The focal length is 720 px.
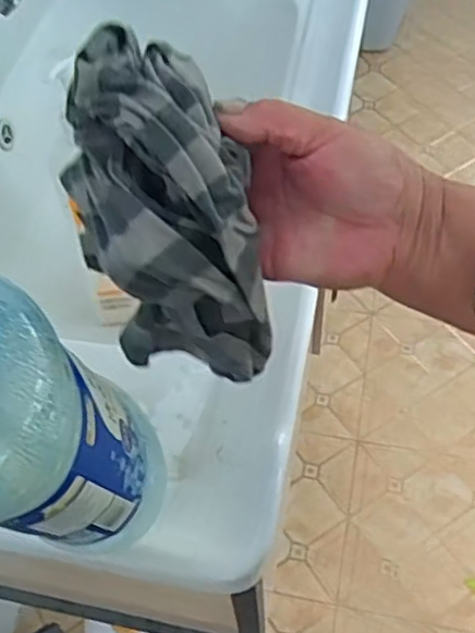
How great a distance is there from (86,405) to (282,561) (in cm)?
101.5

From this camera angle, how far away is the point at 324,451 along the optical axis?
1352 mm

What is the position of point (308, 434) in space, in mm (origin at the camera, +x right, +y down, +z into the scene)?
(136, 224, 1370)

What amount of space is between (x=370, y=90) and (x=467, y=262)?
173.0 cm

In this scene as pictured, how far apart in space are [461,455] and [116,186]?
3.865 feet

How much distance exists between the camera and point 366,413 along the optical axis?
1399 mm

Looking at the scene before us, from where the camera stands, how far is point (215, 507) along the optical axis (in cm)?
45.4

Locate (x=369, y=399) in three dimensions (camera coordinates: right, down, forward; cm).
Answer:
(25.9, 16.3, 141.3)

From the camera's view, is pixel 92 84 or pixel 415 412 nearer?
pixel 92 84

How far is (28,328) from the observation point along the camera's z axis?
0.931 feet

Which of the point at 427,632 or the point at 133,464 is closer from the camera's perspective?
the point at 133,464

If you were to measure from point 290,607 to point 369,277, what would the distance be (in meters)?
0.991

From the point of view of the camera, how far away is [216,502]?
456 mm

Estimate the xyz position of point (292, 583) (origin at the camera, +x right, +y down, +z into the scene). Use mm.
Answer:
(94, 456, 1225)

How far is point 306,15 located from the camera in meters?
0.789

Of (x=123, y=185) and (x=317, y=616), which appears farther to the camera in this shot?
(x=317, y=616)

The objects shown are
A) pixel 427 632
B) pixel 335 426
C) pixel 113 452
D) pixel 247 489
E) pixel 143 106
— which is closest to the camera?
pixel 143 106

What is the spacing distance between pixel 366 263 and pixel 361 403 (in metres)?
1.100

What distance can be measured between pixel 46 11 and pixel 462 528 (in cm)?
105.3

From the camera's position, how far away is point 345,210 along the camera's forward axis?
13.55 inches

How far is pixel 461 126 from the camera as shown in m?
1.920

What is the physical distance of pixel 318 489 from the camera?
4.310 ft

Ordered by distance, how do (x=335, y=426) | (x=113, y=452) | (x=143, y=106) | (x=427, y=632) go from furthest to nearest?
1. (x=335, y=426)
2. (x=427, y=632)
3. (x=113, y=452)
4. (x=143, y=106)
